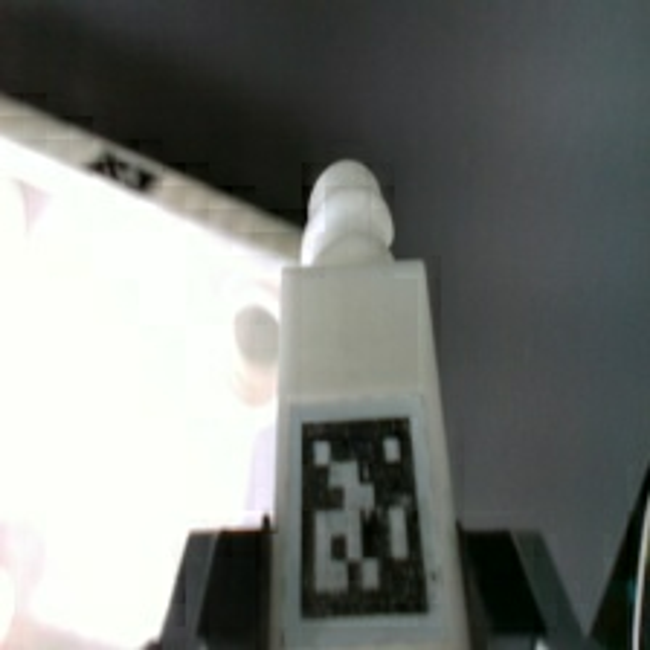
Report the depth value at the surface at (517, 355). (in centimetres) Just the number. 21.3
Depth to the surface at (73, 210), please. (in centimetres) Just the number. 18.8
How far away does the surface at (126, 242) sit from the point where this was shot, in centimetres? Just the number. 19.1
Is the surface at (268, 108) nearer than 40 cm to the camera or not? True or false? true
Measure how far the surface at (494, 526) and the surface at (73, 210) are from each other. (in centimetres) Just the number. 21.0
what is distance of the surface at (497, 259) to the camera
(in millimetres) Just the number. 203
